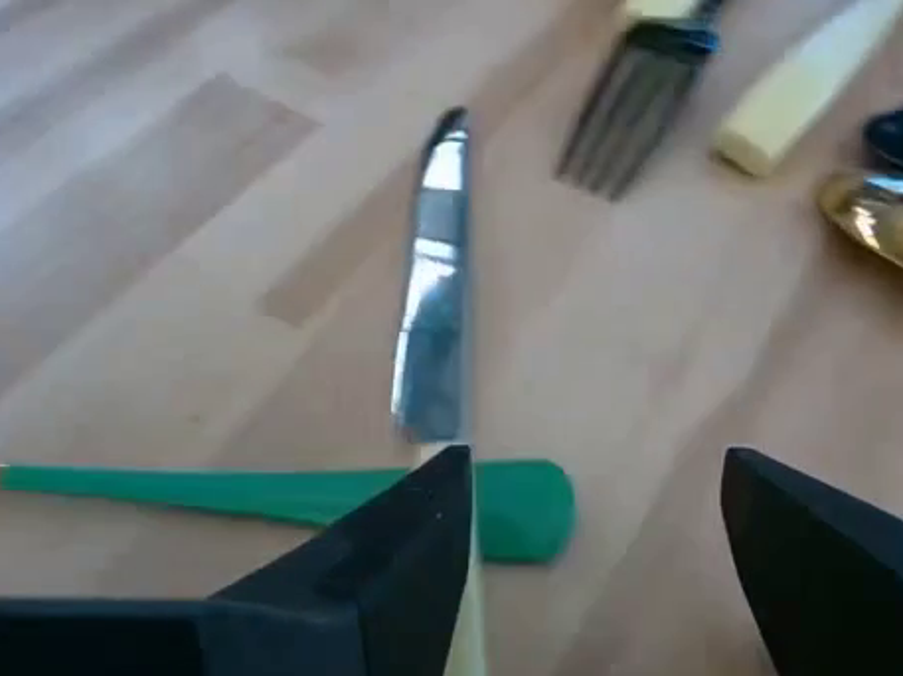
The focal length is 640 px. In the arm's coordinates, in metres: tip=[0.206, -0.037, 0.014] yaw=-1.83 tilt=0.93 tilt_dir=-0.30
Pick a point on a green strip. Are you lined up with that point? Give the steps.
Green strip: at (279, 493)
Where the gripper would land if lowered vertically: (560, 534)
Gap right in the picture ≈ -0.062 m
Gap up in the picture ≈ 0.010 m
Picture right, in the arm's axes = (cos(yaw), sin(yaw)) = (cos(-1.83), sin(-1.83)) = (-0.256, -0.967)
Picture up, in the arm's axes = (-sin(yaw), cos(yaw)) = (0.967, -0.256)
Move = gap right × picture right + gap up × picture up = -0.062 × (-0.256, -0.967) + 0.010 × (0.967, -0.256) = (0.026, 0.057) m
New position = tip + move = (0.206, -0.037) + (0.026, 0.057) = (0.232, 0.020) m
Length of the move = √(0.026² + 0.057²) = 0.063 m
Lined up (within 0.02 m)? 0.063 ≥ 0.02, so no
